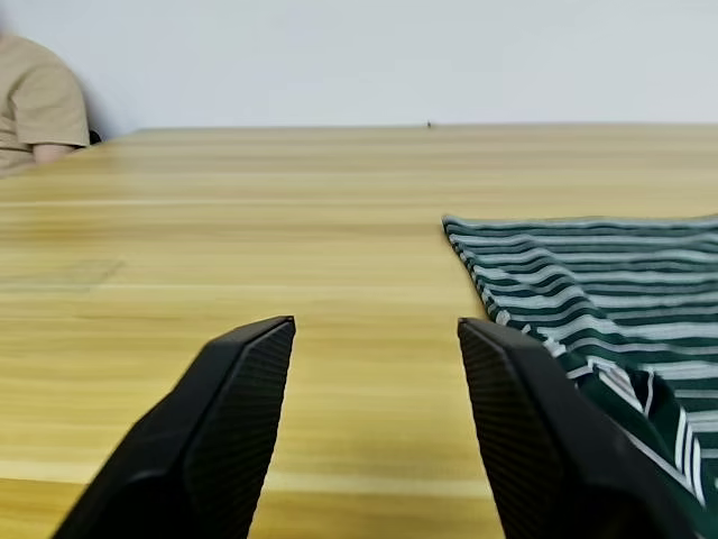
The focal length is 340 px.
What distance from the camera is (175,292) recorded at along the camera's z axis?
275 mm

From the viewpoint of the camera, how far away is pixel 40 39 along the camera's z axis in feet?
2.263

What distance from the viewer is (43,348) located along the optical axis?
0.744ft

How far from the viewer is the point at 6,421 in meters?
0.184

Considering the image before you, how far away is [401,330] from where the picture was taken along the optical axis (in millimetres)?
238

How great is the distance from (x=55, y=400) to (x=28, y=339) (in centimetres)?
7.1

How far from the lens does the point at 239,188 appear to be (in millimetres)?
457

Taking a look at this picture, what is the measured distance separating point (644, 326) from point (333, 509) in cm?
23.3

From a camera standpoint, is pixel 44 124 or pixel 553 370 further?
pixel 44 124

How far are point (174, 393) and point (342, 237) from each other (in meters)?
0.298

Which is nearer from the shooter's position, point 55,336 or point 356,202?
point 55,336

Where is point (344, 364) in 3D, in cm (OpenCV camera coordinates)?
(-1.2, 4.6, 21.3)

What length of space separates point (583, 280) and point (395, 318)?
0.161 metres

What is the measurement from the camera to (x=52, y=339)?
0.233 meters

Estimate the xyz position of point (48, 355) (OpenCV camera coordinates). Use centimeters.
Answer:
(-20.8, 4.2, 22.2)

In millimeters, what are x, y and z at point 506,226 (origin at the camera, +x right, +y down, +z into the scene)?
(150, -68, 360)

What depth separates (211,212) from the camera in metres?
0.397

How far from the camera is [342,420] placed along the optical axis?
181 mm

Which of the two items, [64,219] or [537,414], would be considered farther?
[64,219]

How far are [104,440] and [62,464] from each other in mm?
20

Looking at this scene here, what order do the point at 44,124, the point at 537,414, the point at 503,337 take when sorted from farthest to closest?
1. the point at 44,124
2. the point at 503,337
3. the point at 537,414

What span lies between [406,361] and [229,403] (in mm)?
163

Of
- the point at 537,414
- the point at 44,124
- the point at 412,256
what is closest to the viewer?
the point at 537,414
